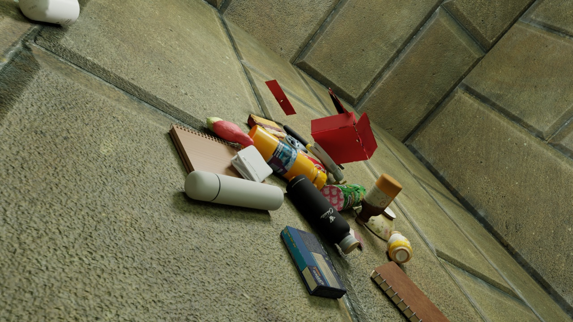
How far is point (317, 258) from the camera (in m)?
0.77
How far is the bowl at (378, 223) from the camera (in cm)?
124.4
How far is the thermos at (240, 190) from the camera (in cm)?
77.4
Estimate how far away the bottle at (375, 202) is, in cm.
115.9
